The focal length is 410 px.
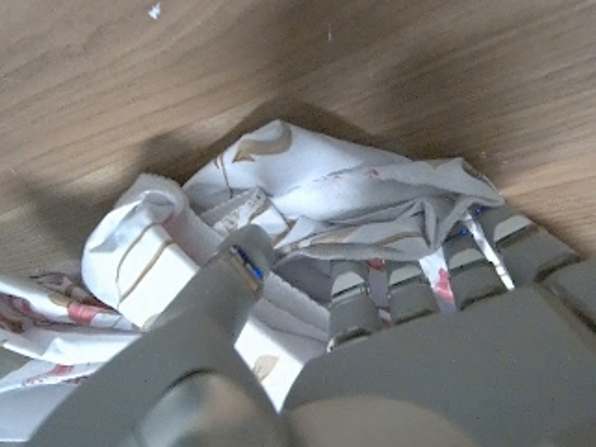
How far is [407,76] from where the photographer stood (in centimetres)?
12.2

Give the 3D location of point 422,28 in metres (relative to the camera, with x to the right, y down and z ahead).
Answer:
(0.035, -0.049, 0.109)

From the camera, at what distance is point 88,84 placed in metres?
0.157

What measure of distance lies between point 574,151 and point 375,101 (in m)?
0.070

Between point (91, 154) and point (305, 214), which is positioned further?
point (91, 154)

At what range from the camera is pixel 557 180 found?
14.2cm

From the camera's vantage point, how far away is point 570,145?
128 mm

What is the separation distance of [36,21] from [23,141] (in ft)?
0.232

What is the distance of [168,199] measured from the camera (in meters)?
0.160

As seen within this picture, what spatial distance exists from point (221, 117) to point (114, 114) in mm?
44

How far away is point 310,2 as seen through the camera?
0.111 metres

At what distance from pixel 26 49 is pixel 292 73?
3.55 inches

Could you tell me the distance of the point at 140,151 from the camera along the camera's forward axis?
18.1 centimetres

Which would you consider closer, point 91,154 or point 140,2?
point 140,2

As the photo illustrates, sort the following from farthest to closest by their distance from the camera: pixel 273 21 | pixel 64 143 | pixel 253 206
pixel 64 143 > pixel 253 206 > pixel 273 21

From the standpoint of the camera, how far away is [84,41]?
141 millimetres

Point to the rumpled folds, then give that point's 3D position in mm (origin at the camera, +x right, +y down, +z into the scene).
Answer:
(305,199), at (3, -8, 142)

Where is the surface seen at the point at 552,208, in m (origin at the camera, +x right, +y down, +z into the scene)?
(0.103, -0.005, 0.155)
